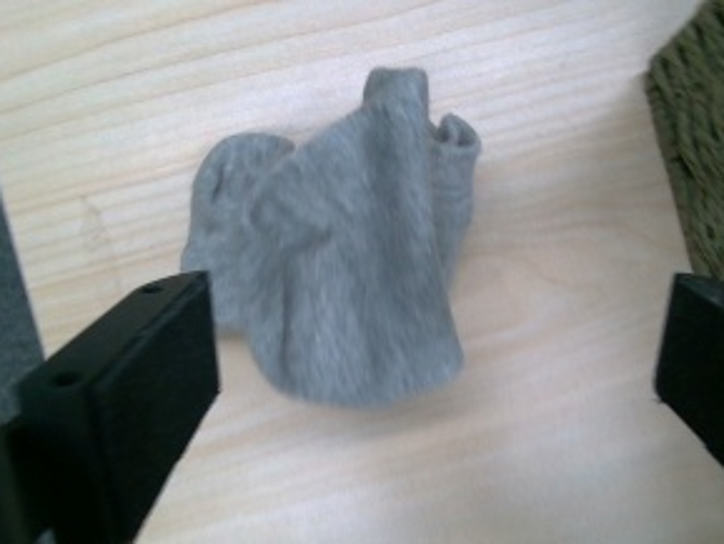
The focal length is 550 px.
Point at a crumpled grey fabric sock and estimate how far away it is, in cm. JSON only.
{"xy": [341, 272], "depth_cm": 17.2}
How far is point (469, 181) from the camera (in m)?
0.188
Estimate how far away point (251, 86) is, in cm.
20.0
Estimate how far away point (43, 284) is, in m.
0.201
